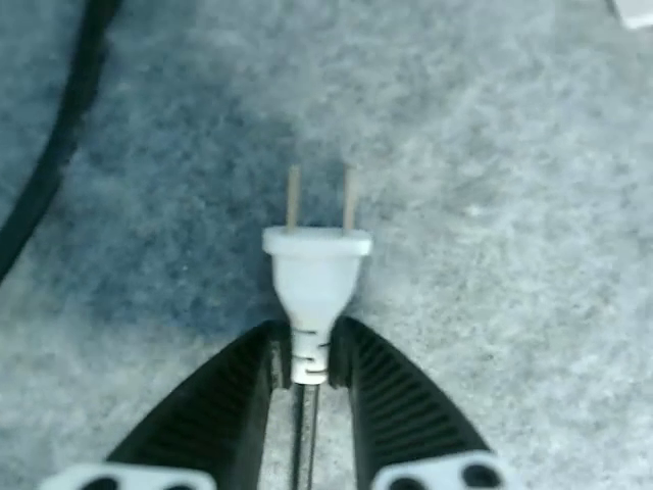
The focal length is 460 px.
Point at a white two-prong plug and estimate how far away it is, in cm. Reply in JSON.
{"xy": [316, 260], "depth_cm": 10.0}
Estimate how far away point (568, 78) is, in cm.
10.6
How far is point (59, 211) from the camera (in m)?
0.106
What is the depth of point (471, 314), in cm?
11.8
